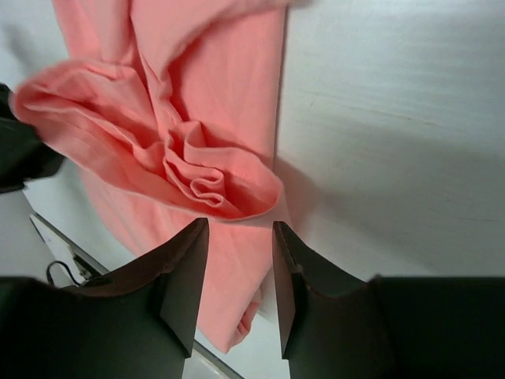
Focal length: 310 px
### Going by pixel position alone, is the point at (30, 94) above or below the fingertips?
above

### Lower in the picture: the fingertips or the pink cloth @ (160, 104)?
the fingertips

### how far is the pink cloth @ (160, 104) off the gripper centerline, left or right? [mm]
left: 52 mm

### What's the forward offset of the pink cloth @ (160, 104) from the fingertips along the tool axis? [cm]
8 cm

